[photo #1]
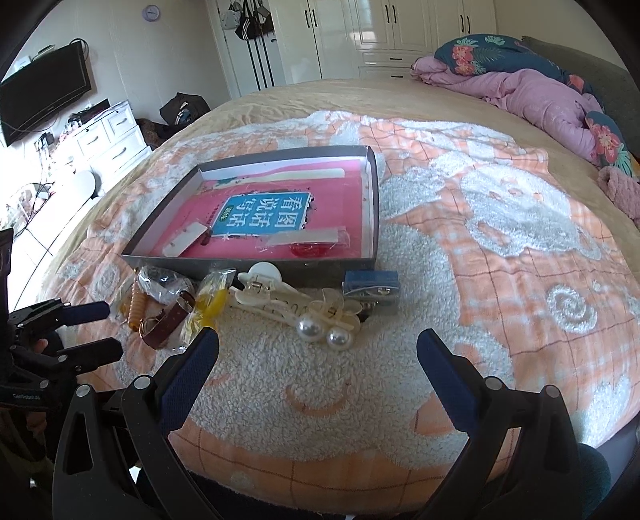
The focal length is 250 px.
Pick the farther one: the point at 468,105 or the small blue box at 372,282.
The point at 468,105
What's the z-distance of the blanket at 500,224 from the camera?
Around 9.3 in
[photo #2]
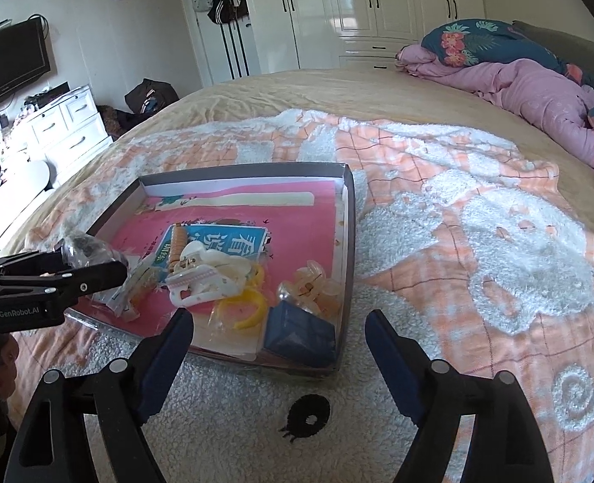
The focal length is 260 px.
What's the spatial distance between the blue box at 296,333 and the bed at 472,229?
Around 9.0 in
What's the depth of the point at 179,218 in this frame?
Around 11.5 in
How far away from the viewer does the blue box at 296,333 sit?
Around 5.3 in
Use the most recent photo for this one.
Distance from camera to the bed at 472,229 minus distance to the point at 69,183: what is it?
Around -11.5 in
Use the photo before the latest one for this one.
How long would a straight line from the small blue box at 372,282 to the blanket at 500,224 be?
Around 7.8 in
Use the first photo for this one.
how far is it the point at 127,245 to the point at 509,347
Around 16.5 in
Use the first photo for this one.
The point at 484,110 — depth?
Around 26.1 in
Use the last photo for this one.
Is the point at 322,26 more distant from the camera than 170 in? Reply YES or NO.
NO
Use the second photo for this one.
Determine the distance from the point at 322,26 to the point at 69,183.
Around 96.5 in
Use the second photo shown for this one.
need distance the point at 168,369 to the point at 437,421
Around 3.4 in
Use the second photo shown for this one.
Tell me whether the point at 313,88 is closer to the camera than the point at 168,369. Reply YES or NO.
NO
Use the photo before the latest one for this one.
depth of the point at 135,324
Around 8.0 in
